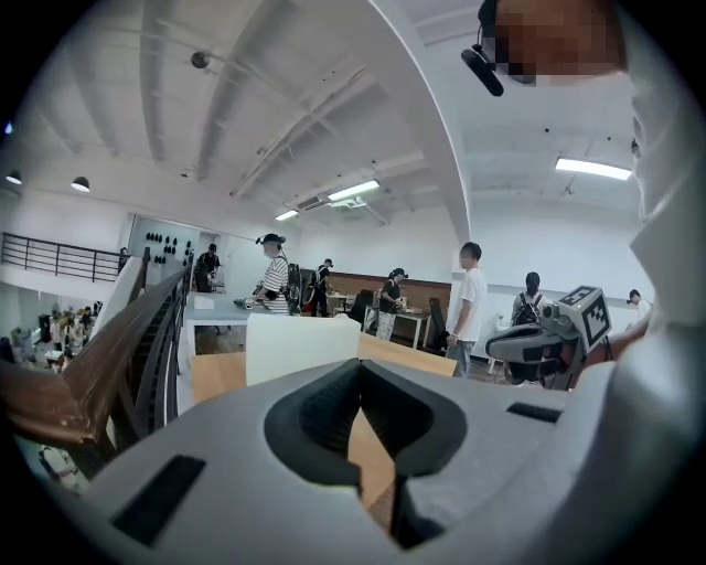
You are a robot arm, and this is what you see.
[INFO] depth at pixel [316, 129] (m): 2.09
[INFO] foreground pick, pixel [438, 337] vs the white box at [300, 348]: white box at [300, 348]
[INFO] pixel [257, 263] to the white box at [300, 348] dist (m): 6.19
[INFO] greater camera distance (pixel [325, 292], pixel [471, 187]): pixel [325, 292]
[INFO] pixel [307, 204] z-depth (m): 3.58
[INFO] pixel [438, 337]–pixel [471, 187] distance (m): 2.88
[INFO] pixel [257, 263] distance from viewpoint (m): 5.45
